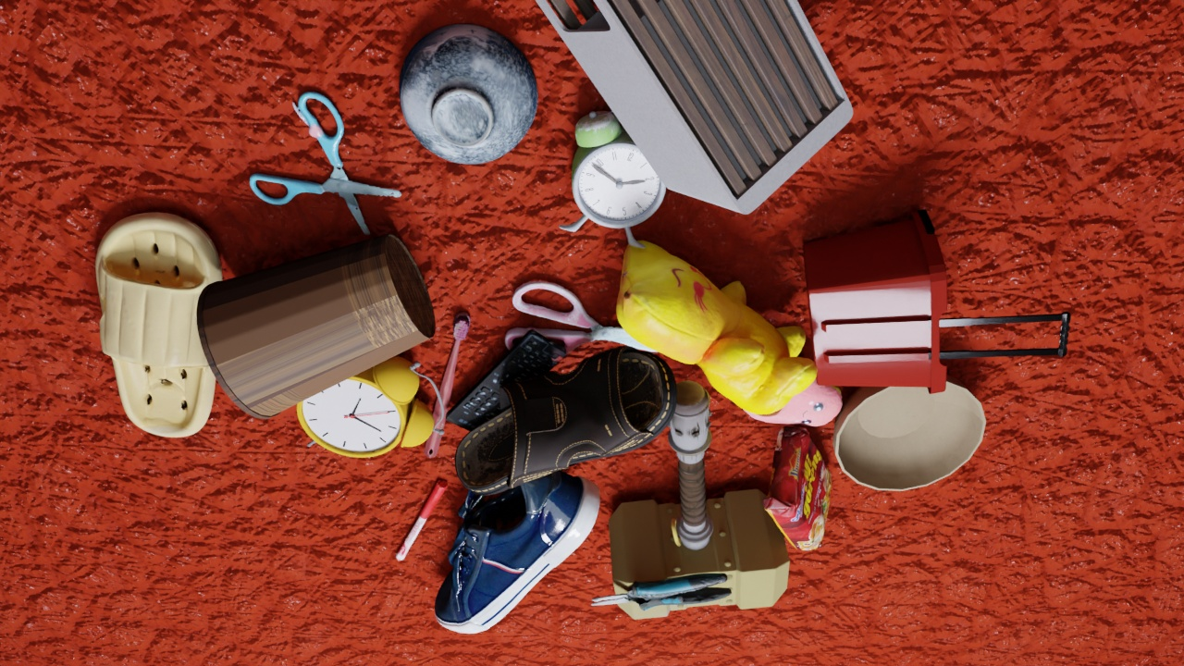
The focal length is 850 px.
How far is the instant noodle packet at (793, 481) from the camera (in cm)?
89.6
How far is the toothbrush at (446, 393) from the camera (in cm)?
87.6
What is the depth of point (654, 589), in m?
0.886
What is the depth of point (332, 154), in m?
0.733
